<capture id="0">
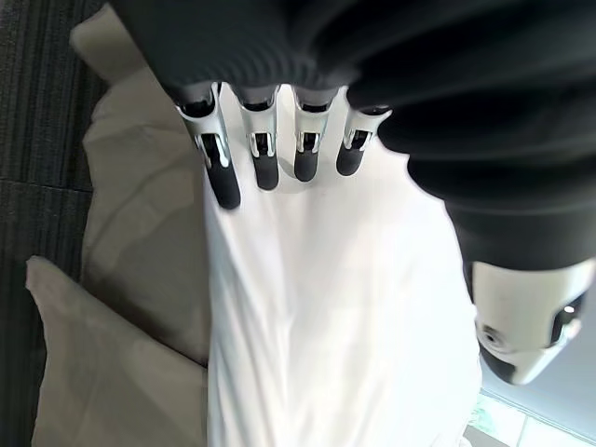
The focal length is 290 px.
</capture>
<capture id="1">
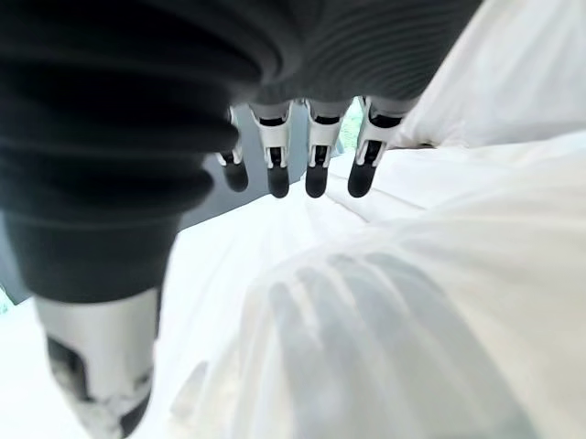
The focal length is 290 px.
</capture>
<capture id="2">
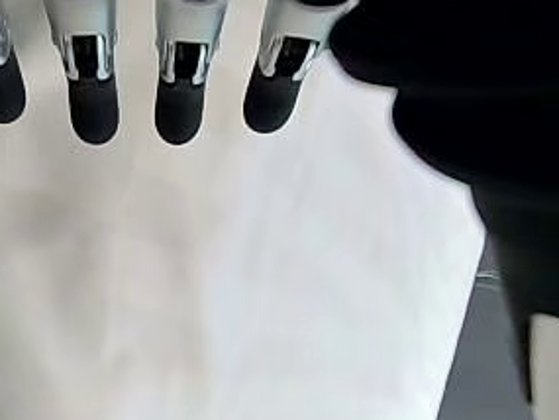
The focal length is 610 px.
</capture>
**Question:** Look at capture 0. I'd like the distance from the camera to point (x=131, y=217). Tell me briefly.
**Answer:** 11.2 inches.

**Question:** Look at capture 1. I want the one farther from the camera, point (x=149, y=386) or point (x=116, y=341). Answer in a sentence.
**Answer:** The farther one is point (x=149, y=386).

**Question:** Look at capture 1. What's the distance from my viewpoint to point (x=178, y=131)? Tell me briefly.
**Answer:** Close to 2.3 inches.

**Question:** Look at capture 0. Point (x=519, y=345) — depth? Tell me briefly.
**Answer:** About 3.4 inches from the camera.

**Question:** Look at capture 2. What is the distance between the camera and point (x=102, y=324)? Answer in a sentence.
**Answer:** The depth is 9.5 inches.

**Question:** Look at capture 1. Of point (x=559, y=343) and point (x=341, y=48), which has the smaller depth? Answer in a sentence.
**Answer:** Point (x=341, y=48) is nearer.

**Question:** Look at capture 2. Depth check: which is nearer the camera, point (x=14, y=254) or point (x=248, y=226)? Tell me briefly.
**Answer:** Point (x=14, y=254), I think.

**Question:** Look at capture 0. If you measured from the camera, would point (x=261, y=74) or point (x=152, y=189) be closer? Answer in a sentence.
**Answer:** Point (x=261, y=74) is nearer the lens.

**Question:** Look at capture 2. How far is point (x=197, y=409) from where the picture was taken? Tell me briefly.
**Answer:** Somewhere near 11.3 inches.

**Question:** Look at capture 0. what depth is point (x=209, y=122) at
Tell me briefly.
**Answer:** About 4.0 inches from the camera.

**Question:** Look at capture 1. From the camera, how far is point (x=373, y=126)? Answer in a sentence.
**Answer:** Point (x=373, y=126) sits about 5.9 inches away.

